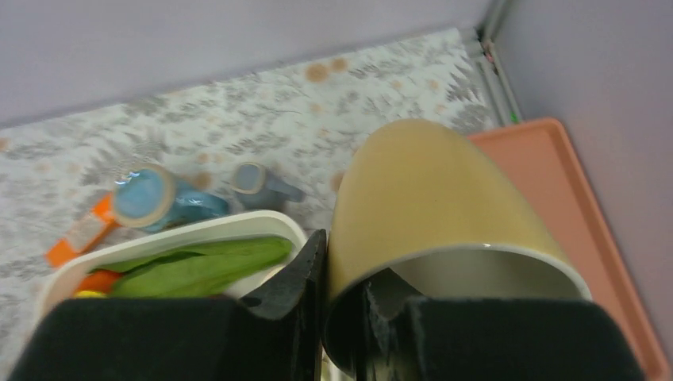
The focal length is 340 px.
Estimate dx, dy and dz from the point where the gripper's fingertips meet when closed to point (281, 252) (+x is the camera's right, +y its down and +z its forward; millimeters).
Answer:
(-78, 60, 316)

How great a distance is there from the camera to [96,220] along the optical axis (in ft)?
1.649

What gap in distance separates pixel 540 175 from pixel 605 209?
85mm

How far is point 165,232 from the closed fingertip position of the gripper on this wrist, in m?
0.362

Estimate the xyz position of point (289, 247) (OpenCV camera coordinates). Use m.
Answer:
(-0.069, 0.073, 0.472)

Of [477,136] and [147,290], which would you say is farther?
[477,136]

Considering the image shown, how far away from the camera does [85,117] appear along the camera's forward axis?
1.953 feet

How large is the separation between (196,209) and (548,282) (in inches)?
16.27

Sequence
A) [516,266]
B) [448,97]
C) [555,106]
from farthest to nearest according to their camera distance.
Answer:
[448,97] → [555,106] → [516,266]

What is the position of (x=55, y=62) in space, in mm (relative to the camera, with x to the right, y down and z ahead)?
(-423, -196, 504)

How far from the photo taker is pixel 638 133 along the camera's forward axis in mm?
370

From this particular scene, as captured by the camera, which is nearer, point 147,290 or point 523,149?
point 147,290

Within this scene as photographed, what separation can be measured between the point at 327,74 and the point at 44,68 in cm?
43.1

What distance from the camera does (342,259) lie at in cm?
10.1

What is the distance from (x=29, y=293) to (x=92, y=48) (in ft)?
1.240

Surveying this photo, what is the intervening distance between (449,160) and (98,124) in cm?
66.6

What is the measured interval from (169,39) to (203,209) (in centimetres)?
26.6

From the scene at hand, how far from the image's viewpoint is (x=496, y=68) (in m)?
0.585

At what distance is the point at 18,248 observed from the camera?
21.04 inches

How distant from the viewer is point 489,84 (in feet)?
1.834

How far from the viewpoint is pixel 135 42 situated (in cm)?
49.5

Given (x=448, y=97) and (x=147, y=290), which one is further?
(x=448, y=97)

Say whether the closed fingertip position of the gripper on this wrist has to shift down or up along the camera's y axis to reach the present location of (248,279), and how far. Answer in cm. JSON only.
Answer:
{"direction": "down", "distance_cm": 10.1}

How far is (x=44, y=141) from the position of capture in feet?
1.929

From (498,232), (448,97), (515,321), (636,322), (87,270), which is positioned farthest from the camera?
(448,97)

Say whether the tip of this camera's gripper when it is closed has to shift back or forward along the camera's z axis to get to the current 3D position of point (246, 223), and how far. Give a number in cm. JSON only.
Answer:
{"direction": "forward", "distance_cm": 29.1}

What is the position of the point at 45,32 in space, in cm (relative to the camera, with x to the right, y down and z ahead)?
(-39.6, -21.7, 45.7)
